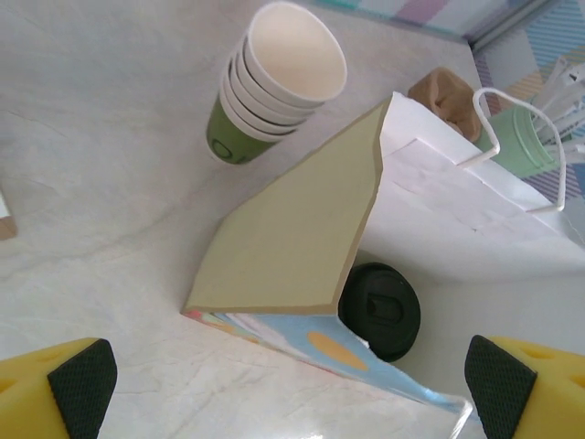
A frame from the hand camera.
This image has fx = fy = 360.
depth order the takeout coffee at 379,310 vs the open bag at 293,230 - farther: the takeout coffee
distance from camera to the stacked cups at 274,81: 26.2cm
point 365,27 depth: 60.1cm
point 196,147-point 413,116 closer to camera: point 413,116
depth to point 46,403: 6.8cm
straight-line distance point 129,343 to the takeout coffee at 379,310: 22.9cm
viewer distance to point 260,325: 19.9cm
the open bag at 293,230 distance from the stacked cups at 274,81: 12.6cm
